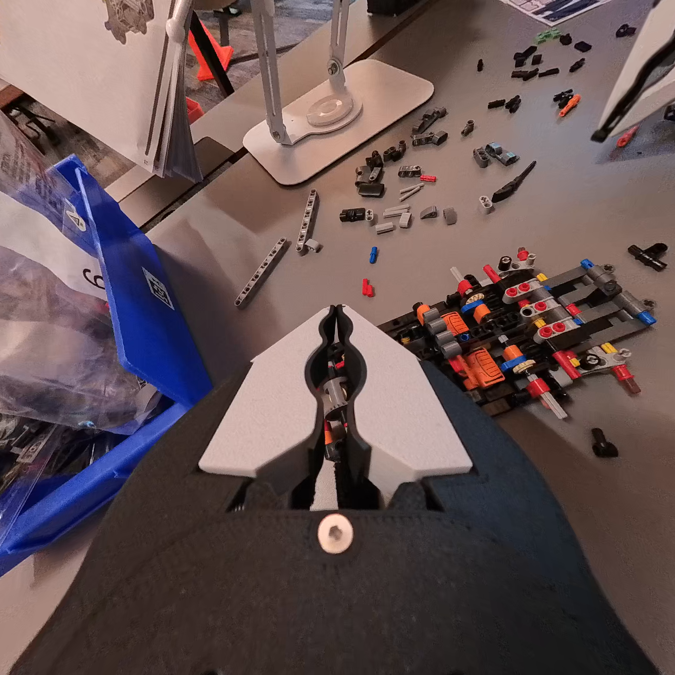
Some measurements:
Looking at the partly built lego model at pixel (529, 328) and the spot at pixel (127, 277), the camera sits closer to the partly built lego model at pixel (529, 328).
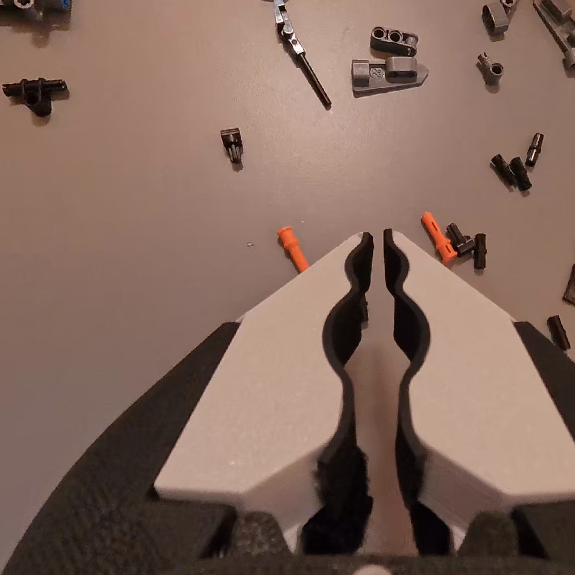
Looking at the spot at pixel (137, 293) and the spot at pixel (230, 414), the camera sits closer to the spot at pixel (230, 414).
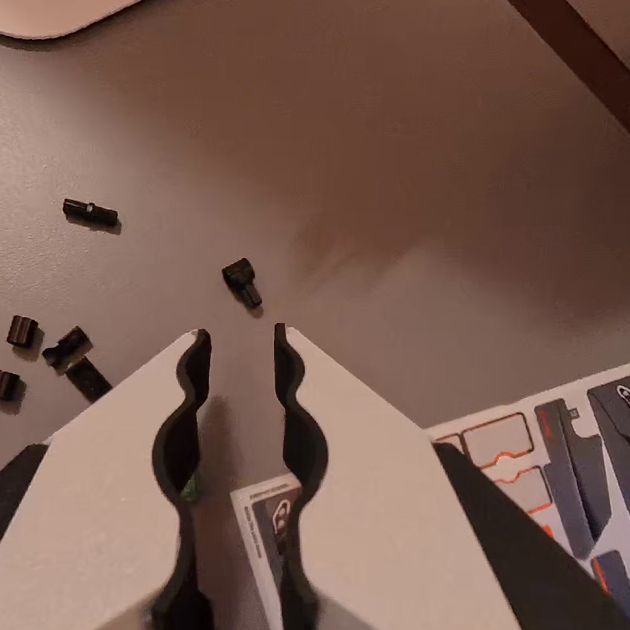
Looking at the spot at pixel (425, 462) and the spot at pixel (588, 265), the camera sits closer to the spot at pixel (425, 462).
